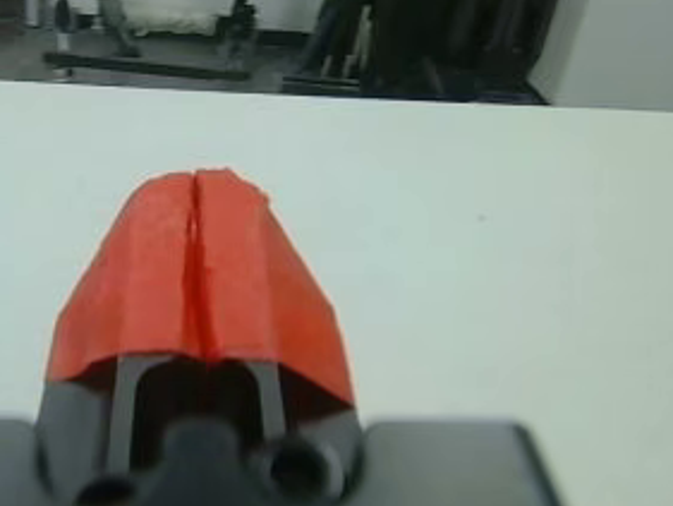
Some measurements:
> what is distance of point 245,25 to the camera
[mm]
3171 mm
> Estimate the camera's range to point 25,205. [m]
0.399 m
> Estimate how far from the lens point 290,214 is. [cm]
43.7 cm
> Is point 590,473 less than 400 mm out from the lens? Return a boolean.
true
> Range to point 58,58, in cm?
269.5 cm
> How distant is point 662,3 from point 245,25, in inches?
61.8 in
